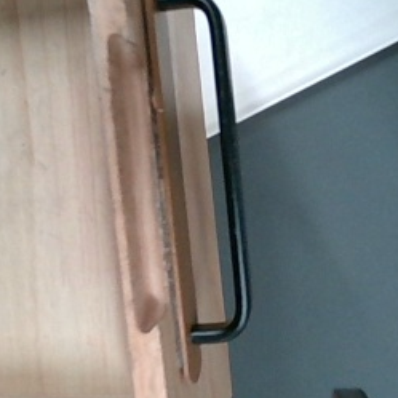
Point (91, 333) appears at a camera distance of 15in.
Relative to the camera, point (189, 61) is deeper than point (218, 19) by 3in.
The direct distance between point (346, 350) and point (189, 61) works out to 13in.
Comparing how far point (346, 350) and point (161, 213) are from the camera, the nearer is point (161, 213).
